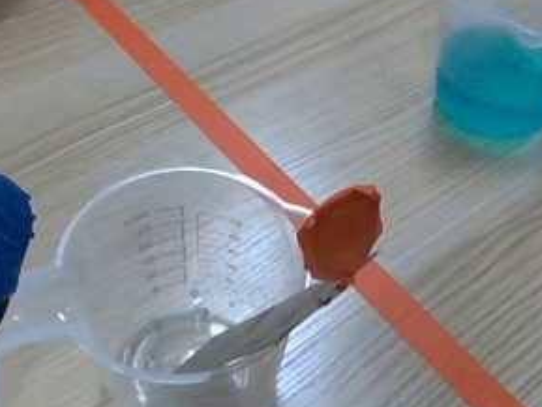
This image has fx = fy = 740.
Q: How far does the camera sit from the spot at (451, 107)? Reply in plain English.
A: That's 43.3 cm.
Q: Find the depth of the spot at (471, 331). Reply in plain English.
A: About 35.7 cm.
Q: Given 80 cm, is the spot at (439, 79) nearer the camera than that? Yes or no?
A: yes
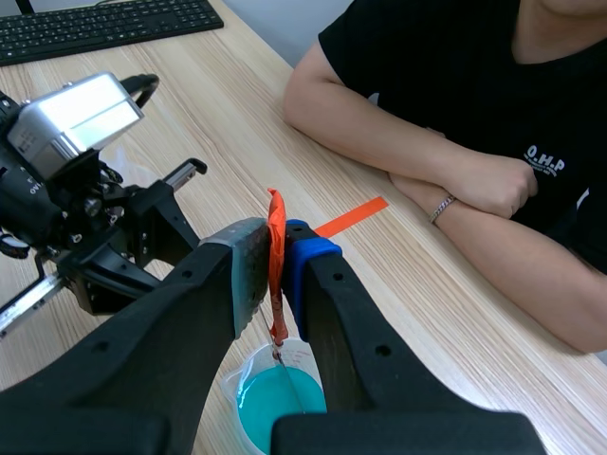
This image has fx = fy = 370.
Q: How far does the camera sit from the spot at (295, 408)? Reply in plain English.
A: That's 33.9 cm.
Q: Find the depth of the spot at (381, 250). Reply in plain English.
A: About 47.5 cm.
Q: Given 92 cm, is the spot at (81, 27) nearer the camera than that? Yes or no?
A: yes
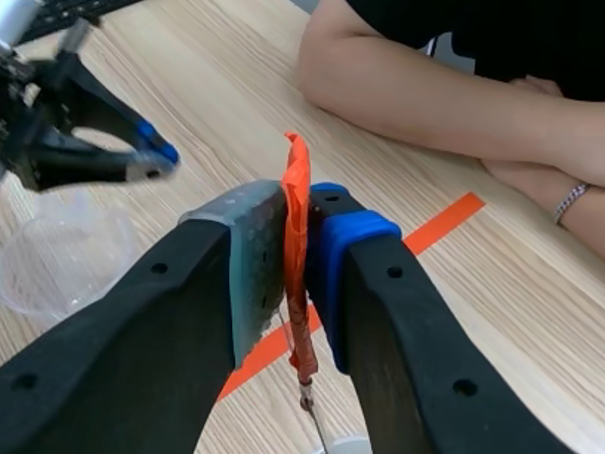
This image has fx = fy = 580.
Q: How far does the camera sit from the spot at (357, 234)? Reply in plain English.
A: That's 10.1 cm.
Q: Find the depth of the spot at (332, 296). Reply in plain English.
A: About 10.8 cm.
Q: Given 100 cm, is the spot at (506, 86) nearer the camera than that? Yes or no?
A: yes
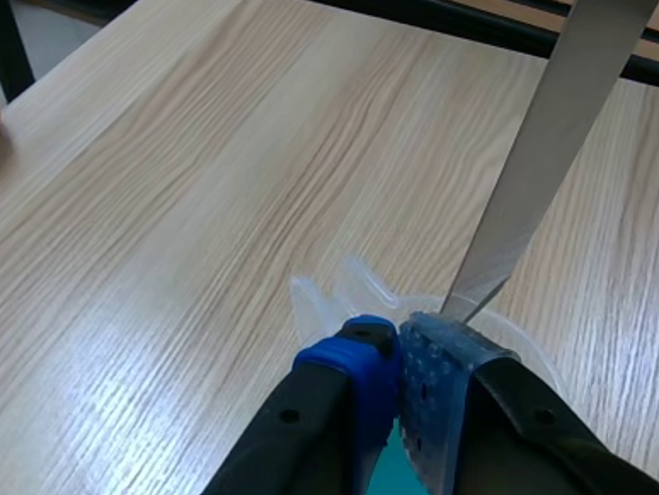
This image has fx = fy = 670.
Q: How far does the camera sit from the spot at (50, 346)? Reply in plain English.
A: That's 33.1 cm.
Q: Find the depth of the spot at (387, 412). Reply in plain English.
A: About 11.0 cm.
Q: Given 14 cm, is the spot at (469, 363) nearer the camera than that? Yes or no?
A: yes
